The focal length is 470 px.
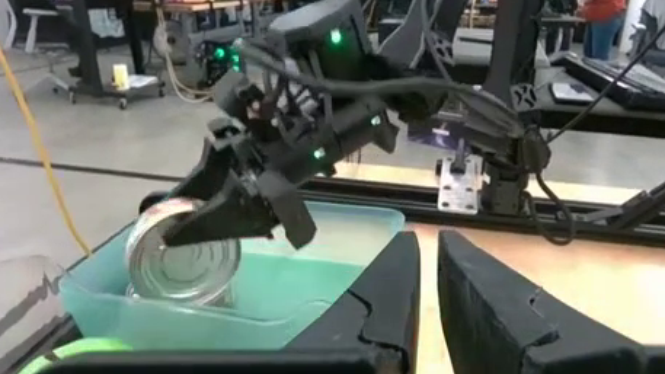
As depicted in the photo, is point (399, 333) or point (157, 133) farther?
point (157, 133)

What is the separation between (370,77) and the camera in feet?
1.28

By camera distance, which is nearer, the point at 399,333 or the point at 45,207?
the point at 399,333

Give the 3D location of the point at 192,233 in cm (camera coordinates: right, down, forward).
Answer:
(-10.6, 3.5, 37.5)

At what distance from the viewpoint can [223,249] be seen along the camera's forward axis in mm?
403

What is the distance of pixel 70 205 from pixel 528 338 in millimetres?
2605

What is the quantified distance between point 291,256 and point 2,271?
0.843 ft

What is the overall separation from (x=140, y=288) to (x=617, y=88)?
2.981ft

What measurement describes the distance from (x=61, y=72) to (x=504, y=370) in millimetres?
5315

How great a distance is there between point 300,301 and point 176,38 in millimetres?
4259

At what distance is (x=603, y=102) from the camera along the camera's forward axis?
2.899ft

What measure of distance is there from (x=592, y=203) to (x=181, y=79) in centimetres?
425.9

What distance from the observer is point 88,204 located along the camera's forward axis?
235.7 cm

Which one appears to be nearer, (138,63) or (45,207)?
(45,207)

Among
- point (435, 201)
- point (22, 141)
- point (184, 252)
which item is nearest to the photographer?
point (184, 252)

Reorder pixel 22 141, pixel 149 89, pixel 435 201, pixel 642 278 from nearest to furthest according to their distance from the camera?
pixel 642 278, pixel 435 201, pixel 22 141, pixel 149 89

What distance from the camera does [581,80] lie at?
1.04 m

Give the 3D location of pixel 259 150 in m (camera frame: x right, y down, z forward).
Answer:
(-0.054, -0.028, 0.365)

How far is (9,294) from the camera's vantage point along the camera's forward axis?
34.8 cm

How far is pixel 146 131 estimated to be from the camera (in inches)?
132.54

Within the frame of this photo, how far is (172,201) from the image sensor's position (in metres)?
0.40

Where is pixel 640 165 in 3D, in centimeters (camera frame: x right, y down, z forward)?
(178.1, -12.4, 253.7)

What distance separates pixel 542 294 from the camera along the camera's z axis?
70mm
